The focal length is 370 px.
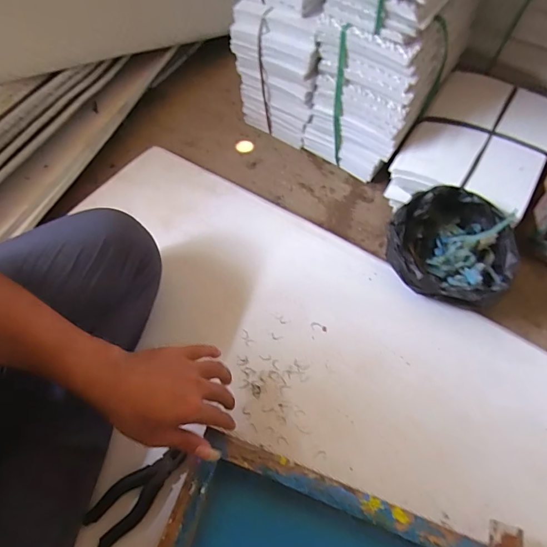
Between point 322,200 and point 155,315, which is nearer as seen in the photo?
point 155,315

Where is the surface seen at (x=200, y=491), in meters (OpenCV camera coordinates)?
(-0.083, 0.246, 0.416)

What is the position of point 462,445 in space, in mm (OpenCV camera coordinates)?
(233, 212, 453)

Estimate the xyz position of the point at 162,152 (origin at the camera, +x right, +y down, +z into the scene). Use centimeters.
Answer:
(-21.4, -23.4, 70.9)

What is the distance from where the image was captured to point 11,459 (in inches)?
16.36

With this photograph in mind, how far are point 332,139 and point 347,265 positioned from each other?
233 millimetres

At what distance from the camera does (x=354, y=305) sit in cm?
53.6

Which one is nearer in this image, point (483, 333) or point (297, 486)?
point (297, 486)

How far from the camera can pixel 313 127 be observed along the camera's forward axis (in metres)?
0.65

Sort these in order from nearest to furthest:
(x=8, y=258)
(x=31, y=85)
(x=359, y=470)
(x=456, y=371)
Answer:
1. (x=8, y=258)
2. (x=359, y=470)
3. (x=456, y=371)
4. (x=31, y=85)

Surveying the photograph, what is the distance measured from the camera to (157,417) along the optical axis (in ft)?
1.19

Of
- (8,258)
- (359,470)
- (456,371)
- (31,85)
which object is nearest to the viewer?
(8,258)

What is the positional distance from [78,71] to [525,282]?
2.789 feet

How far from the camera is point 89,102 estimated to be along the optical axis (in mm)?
710

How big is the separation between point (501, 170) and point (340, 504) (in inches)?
19.95

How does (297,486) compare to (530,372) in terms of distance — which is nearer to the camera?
(297,486)

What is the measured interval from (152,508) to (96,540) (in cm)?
6.6

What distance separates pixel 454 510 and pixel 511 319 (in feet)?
0.92

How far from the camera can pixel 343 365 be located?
19.84 inches

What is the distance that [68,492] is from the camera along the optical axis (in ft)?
1.43

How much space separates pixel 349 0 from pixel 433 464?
1.943 ft

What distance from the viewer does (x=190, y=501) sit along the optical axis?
41.4 cm

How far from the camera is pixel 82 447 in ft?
1.47
